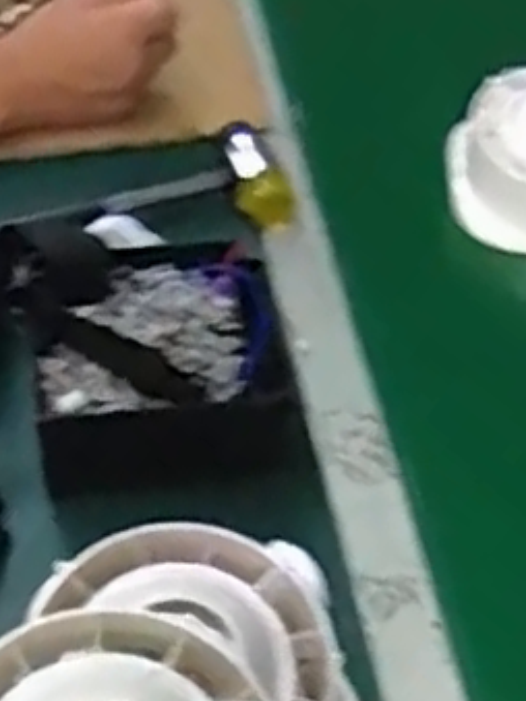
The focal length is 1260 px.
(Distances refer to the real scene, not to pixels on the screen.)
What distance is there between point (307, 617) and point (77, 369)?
0.680ft

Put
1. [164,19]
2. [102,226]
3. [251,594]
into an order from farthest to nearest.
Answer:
[164,19]
[102,226]
[251,594]

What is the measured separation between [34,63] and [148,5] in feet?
0.275

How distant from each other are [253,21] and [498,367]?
303 mm

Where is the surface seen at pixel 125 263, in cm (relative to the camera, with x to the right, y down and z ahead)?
(-7.6, -4.7, 69.5)

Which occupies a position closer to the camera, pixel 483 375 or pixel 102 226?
pixel 102 226

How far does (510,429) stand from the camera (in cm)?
85.3

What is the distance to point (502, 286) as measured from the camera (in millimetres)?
857

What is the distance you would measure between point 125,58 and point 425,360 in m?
0.282

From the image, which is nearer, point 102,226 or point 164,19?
point 102,226

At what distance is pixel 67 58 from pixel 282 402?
30.8cm

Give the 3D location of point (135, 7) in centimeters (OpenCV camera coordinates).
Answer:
(-8.3, -22.2, 83.8)

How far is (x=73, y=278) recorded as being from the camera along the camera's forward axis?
0.681 metres

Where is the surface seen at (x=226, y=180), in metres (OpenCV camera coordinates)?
(-0.024, -0.109, 0.826)

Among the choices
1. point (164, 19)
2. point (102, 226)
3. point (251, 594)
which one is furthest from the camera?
point (164, 19)

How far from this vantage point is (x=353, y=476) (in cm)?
70.2

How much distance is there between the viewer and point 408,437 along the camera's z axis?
2.808 ft

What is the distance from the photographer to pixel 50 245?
0.685 m

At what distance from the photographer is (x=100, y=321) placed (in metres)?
0.673

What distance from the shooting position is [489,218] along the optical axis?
851 millimetres

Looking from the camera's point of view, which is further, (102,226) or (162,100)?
(162,100)

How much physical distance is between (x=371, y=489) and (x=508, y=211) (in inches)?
9.38

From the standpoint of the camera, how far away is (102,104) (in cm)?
85.4
